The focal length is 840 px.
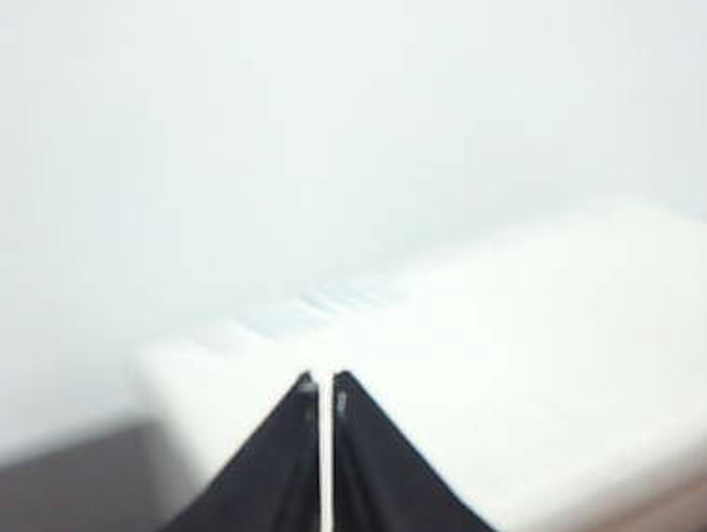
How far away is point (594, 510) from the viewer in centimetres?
34.7

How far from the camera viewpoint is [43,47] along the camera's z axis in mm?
628

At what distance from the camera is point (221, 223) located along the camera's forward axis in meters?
0.739

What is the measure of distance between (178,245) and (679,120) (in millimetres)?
553

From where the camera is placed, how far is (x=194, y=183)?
716 millimetres

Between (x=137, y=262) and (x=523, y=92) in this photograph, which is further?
(x=523, y=92)

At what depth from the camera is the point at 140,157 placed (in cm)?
68.9

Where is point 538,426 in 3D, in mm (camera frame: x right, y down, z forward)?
(78, 68, 370)

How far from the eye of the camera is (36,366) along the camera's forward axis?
72.1cm

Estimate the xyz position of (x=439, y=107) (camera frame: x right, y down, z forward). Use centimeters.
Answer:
(8.1, -14.9, 78.8)

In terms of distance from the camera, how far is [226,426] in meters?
0.386

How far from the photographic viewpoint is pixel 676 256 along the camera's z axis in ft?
1.645

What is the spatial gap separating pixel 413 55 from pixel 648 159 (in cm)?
31.4

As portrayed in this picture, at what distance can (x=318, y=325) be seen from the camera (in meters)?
0.463

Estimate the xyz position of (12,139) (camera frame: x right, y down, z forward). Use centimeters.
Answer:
(-26.4, -9.8, 64.4)

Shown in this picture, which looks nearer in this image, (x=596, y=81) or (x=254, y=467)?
(x=254, y=467)

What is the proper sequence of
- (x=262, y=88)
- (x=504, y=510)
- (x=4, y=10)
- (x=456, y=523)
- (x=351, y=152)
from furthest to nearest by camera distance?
(x=351, y=152) > (x=262, y=88) > (x=4, y=10) > (x=504, y=510) > (x=456, y=523)

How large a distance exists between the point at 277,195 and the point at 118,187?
0.139m

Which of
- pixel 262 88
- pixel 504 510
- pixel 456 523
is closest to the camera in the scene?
pixel 456 523

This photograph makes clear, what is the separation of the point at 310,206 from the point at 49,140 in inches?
9.22

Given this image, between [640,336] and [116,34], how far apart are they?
1.469 ft

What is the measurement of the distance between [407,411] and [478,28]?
0.493m

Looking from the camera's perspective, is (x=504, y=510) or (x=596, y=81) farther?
(x=596, y=81)
